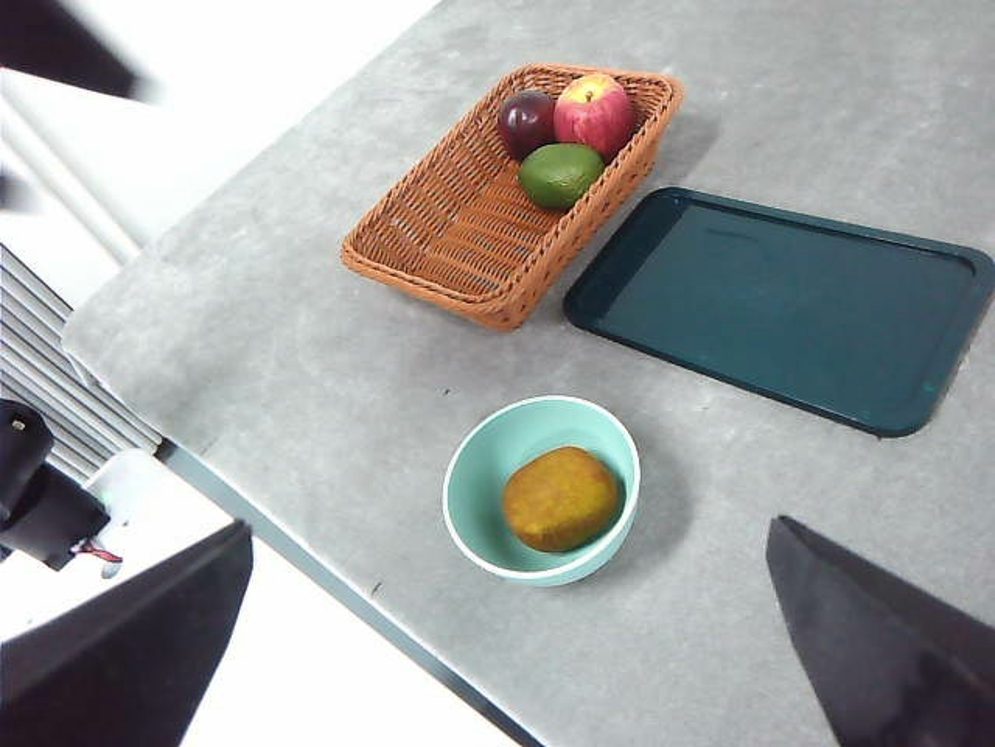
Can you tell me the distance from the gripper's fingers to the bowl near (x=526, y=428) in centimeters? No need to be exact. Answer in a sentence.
The gap between the jaw tips and the bowl near (x=526, y=428) is about 33 centimetres.
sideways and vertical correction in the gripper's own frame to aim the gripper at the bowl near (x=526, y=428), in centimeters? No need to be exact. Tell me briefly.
Move 1 centimetre right and 13 centimetres down.
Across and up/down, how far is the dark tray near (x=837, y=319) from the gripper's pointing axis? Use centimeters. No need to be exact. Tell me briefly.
Shift 22 centimetres right and 7 centimetres down.
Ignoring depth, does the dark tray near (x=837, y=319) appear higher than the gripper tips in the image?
Yes.
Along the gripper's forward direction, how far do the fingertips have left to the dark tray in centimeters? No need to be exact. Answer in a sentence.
Projected onto the approach axis, the distance from the fingertips to the dark tray comes to 35 centimetres.
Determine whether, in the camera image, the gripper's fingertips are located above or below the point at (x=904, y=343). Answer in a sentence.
The gripper's fingertips appear below the point at (x=904, y=343) in the camera image.
